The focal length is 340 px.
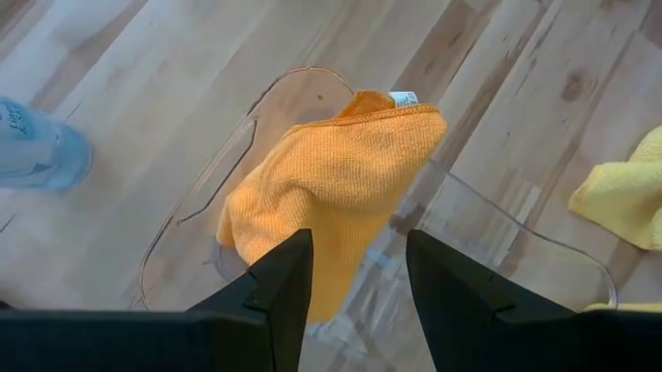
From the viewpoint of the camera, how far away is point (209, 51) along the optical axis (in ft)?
0.986

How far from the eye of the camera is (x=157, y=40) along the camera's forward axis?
0.296m

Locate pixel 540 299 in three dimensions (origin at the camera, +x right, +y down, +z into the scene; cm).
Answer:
(4.0, 2.1, 6.4)

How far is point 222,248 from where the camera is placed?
0.288 meters

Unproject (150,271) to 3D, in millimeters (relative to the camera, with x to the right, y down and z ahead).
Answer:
(-154, 69, 280)

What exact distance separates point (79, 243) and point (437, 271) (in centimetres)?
30.6

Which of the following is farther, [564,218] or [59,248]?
[564,218]

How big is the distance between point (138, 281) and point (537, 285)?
1.186 ft

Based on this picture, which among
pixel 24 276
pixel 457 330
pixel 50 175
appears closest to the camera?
pixel 457 330

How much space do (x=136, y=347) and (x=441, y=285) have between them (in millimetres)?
66

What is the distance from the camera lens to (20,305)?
266 millimetres

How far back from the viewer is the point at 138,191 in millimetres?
284

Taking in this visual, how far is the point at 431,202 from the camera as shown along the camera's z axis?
1.028ft

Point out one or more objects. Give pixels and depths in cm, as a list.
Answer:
- orange towel (326, 191): 19.7 cm

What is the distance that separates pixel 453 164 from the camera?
1.047 feet

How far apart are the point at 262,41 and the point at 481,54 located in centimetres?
21.5

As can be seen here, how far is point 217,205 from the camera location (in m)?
0.291

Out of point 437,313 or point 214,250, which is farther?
point 214,250
